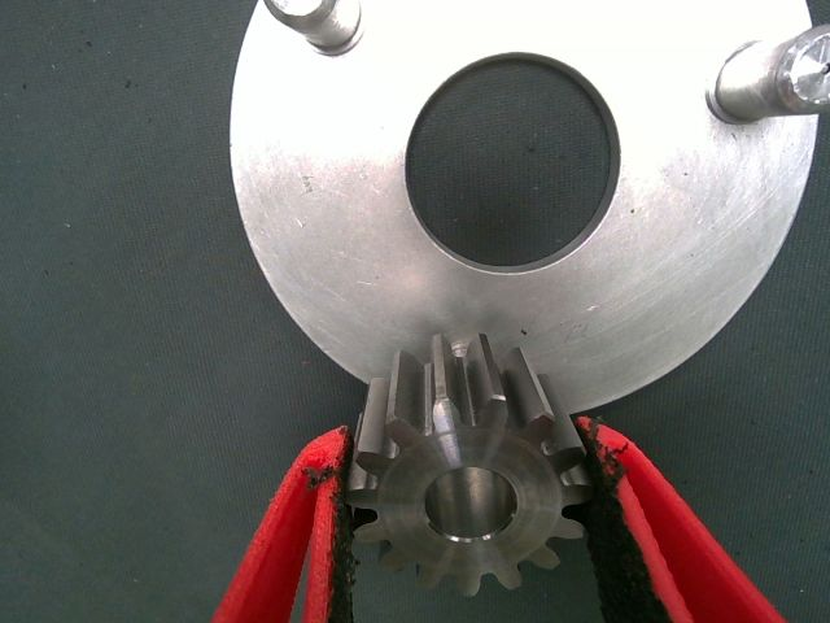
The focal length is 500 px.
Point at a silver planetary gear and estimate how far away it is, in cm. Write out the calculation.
Location: (468, 470)
Opposite edges: (356, 440), (590, 488)
Size in pixels = √((590 − 356)² + (488 − 440)²) = 239 px
True size ≈ 3.9 cm
Distance = focal length × true size / size in pixels = 500 × 3.9 / 239 = 8.2 cm
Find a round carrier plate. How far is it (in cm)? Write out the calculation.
Location: (684, 236)
Opposite edges: (240, 205), (796, 205)
Size in pixels = 796 − 240 = 556 px
True size ≈ 13.3 cm
Distance = focal length × true size / size in pixels = 500 × 13.3 / 556 = 12.0 cm
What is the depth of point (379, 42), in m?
0.111
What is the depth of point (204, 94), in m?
0.124
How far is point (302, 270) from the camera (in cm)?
12.9
